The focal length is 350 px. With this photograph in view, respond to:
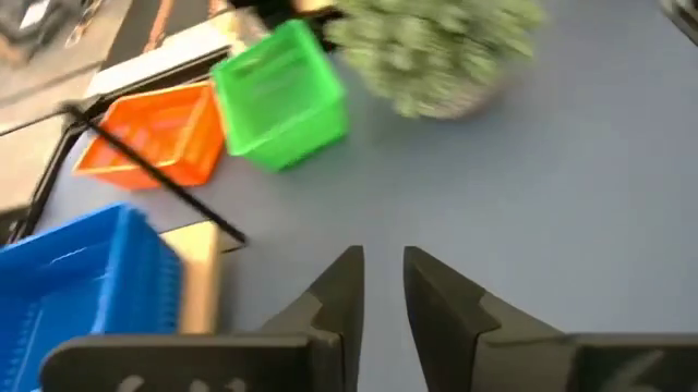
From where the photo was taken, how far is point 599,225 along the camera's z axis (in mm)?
236

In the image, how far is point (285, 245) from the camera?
0.313 metres

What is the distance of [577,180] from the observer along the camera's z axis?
256 millimetres

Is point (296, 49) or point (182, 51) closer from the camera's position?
point (296, 49)

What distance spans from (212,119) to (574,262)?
367 millimetres

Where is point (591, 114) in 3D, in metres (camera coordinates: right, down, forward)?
(0.190, -0.067, 0.278)

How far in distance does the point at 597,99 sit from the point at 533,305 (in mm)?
179

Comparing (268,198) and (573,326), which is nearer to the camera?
(573,326)

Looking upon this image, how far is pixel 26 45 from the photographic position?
127.13 inches

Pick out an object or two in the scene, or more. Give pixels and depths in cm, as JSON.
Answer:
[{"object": "loose green basket", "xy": [281, 99], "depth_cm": 41.1}]

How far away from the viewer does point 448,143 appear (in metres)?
0.308

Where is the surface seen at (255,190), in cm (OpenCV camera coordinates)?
(-9.8, -0.9, 35.9)

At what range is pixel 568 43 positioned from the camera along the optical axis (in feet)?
1.045

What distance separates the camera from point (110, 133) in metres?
0.214

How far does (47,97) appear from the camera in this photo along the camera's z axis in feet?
8.955

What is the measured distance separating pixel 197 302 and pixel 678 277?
31.6 centimetres

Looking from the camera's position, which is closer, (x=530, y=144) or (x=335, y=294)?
(x=335, y=294)

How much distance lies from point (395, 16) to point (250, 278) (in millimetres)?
236
